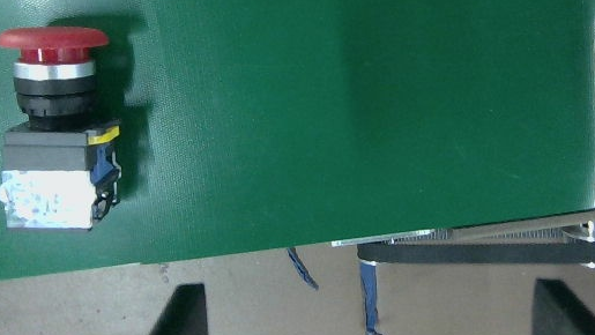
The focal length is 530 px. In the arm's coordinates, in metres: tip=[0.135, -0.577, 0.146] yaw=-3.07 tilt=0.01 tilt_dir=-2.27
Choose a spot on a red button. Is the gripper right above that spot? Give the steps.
Red button: pixel (43, 45)
Going straight down, the gripper lands at: (353, 218)
Gap right in the picture ~ -0.121 m
Gap up in the picture ~ 0.078 m
Picture right, in the arm's axes = (cos(yaw), sin(yaw)) = (cos(-3.07), sin(-3.07)) = (-0.997, -0.072)
Picture up, in the arm's axes = (-sin(yaw), cos(yaw)) = (0.072, -0.997)
Move = gap right * picture right + gap up * picture up = -0.121 * (-0.997, -0.072) + 0.078 * (0.072, -0.997) = (0.126, -0.069) m
Goal = tip + move = (0.135, -0.577) + (0.126, -0.069) = (0.261, -0.646) m
Length of the move = sqrt(0.126**2 + (-0.069)**2) = 0.144 m
Lined up (within 0.02 m)? 0.144 >= 0.02, so no
